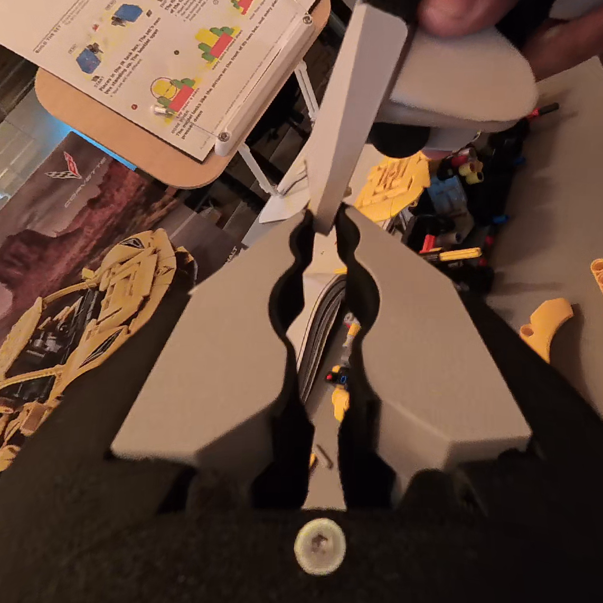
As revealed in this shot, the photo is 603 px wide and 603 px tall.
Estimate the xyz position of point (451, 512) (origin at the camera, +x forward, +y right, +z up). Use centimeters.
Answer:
(5.9, 2.0, -2.7)

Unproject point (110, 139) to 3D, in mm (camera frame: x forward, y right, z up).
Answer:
(483, -217, 189)

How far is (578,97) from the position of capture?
9.88 inches

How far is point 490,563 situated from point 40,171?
525 mm

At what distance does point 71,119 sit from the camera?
481mm

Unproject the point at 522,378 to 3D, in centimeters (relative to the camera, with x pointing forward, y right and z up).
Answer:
(7.5, 3.9, -1.3)

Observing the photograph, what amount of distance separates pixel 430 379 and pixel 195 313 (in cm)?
4.9

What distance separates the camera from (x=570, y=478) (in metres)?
0.062

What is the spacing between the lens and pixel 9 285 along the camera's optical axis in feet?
1.436

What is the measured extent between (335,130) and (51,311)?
427 mm

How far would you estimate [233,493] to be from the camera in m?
0.063

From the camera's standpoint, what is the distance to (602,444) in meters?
0.065

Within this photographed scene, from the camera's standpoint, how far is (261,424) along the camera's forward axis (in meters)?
0.072

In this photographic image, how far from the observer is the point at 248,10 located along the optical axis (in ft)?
1.654

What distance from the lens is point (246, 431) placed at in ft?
0.232
